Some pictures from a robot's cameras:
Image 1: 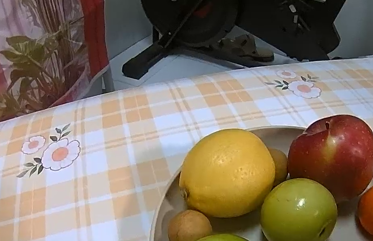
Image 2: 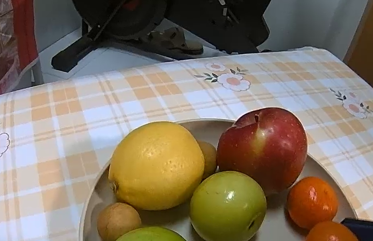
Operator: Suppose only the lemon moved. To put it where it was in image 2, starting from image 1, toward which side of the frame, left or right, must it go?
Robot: left
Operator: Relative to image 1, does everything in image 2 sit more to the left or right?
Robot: left
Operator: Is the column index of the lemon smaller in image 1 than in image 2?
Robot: no
